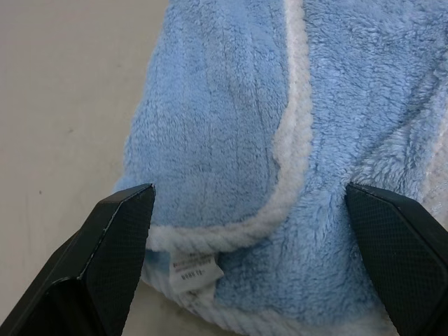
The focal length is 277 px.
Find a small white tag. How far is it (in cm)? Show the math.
Pixel: (195, 271)
Edges: (169, 273), (223, 273)
Apparent size = 223 - 169 = 54 px
Physical size ~ 1.8 cm
Distance = focal length * physical size / apparent size = 277 * 1.8 / 54 = 9.2 cm
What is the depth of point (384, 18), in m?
0.106
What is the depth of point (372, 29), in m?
0.106
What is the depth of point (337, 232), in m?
0.090
